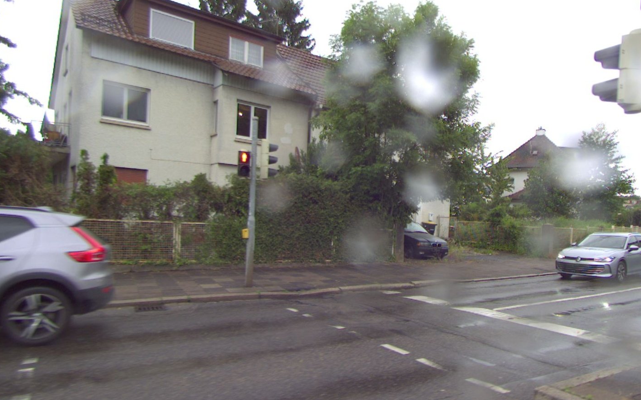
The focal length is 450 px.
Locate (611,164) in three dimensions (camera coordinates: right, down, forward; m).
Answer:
(20.45, -2.39, 30.10)

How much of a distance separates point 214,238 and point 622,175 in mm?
28836

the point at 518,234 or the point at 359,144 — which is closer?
the point at 359,144

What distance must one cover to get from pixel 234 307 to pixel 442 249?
8083 mm

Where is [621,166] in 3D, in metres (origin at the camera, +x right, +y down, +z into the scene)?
(20.79, -2.28, 29.50)

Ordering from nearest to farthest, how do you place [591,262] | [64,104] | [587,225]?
1. [591,262]
2. [64,104]
3. [587,225]

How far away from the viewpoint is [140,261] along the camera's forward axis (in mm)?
6284

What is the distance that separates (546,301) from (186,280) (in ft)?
25.0

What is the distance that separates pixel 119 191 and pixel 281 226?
4.29 meters

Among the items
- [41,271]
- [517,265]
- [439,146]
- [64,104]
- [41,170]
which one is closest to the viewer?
[41,271]

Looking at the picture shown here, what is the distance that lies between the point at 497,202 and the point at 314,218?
12.4 meters

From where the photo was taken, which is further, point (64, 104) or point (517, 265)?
point (64, 104)

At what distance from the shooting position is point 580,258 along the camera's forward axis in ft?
43.6

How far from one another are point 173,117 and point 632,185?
29.2 m

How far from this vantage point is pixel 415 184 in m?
14.3

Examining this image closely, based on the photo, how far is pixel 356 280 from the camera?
35.5ft

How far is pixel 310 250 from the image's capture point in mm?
13667

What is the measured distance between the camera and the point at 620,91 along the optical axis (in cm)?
347

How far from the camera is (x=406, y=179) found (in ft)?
45.5

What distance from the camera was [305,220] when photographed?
44.6ft

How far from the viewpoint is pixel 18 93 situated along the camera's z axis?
50.5ft

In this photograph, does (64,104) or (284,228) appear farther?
(64,104)

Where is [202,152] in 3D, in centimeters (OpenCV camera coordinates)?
(-464, -179, 1839)
